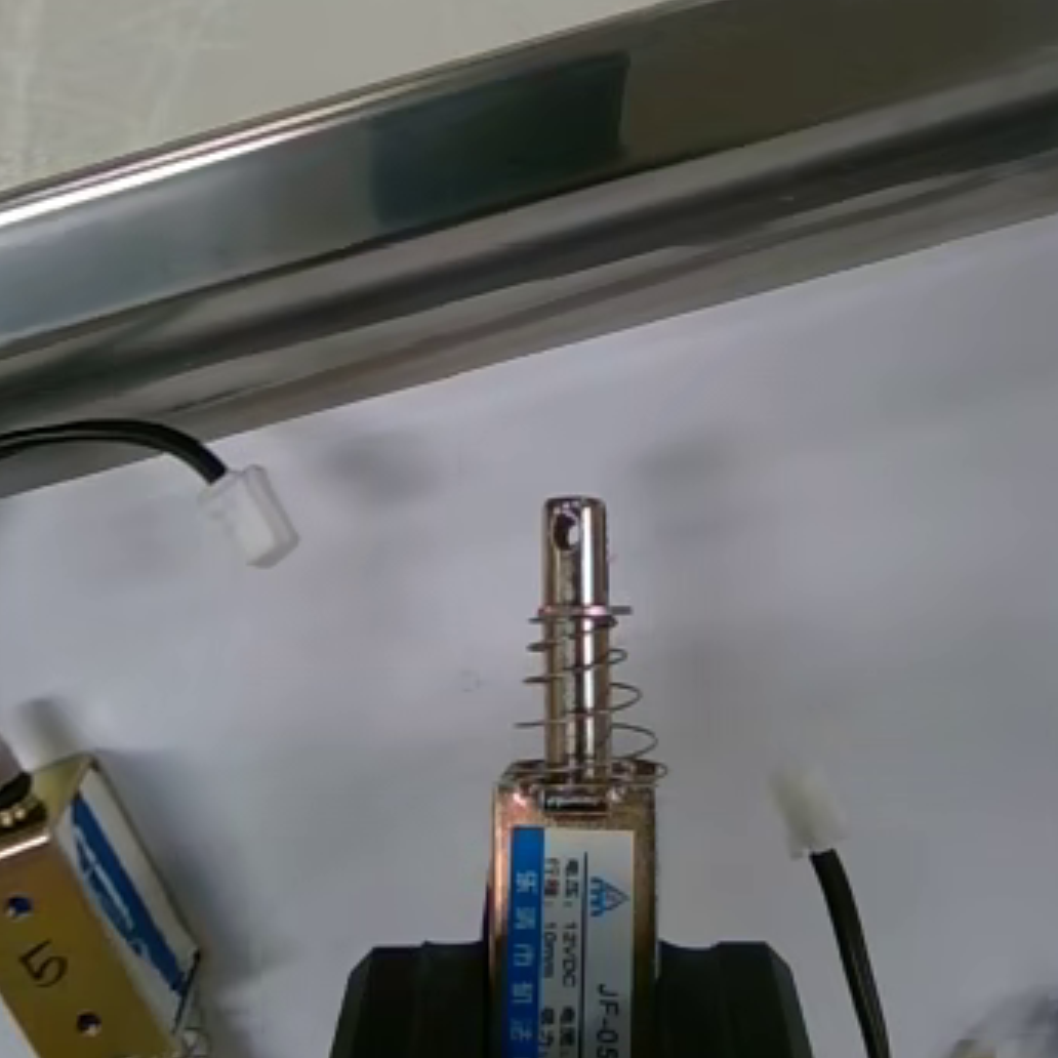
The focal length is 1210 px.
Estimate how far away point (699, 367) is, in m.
0.130
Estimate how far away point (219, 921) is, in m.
0.139
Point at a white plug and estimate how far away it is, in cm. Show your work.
Location: (250, 509)
Endpoints: (228, 476), (272, 564)
Size in pixels = √((272 - 228)² + (564 - 476)²) = 98 px
Physical size ≈ 1.0 cm
Distance from the camera = focal length · physical size / size in pixels = 1210 · 1.0 / 98 = 12.3 cm
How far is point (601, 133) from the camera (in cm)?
9.6
